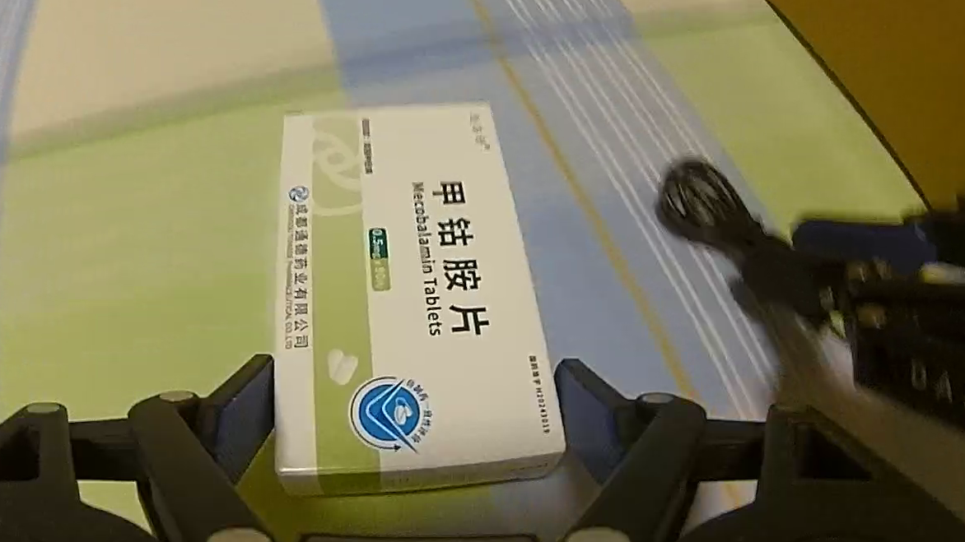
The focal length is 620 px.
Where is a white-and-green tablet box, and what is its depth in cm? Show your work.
Location: (412, 295)
Opposite edges: (275, 308), (534, 287)
Size in pixels = √((534 − 275)² + (308 − 287)²) = 260 px
True size ≈ 6.2 cm
Depth = focal length × true size / size in pixels = 620 × 6.2 / 260 = 14.8 cm
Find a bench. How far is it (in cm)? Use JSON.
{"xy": [161, 40], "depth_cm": 24.9}
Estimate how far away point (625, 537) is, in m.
0.061
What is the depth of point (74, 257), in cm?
19.1
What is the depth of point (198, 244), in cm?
19.9
